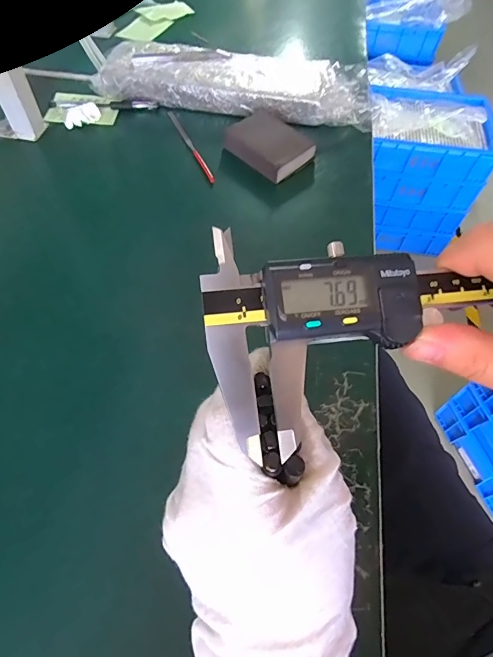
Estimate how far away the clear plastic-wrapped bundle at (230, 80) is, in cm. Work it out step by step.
Edges: (95, 75), (370, 106)
Physical span ≈ 37.4 cm
Span in the image = sqrt((370 - 95)^2 + (106 - 75)^2) = 277 px
Focal length ≈ 410 px
Depth = focal length * physical span / span in the image = 410 * 37.4 / 277 = 55.4 cm
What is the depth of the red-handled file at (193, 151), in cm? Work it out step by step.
Edges: (168, 110), (214, 183)
Physical span ≈ 11.0 cm
Span in the image = sqrt((214 - 168)^2 + (183 - 110)^2) = 86 px
Depth = focal length * physical span / span in the image = 410 * 11.0 / 86 = 52.4 cm
